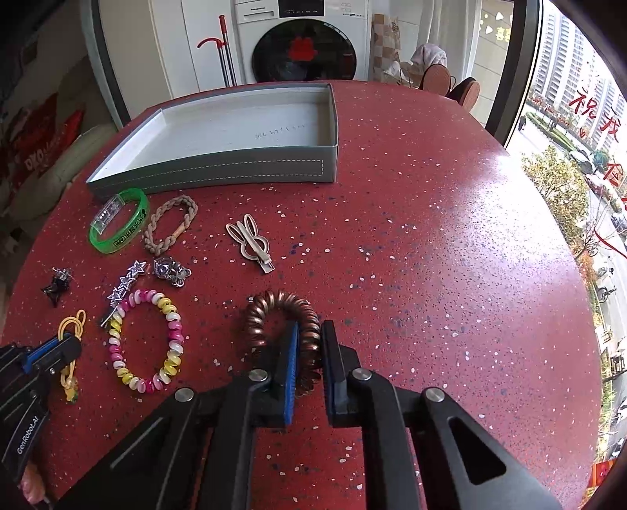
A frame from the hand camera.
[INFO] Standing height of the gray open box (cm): 3.6
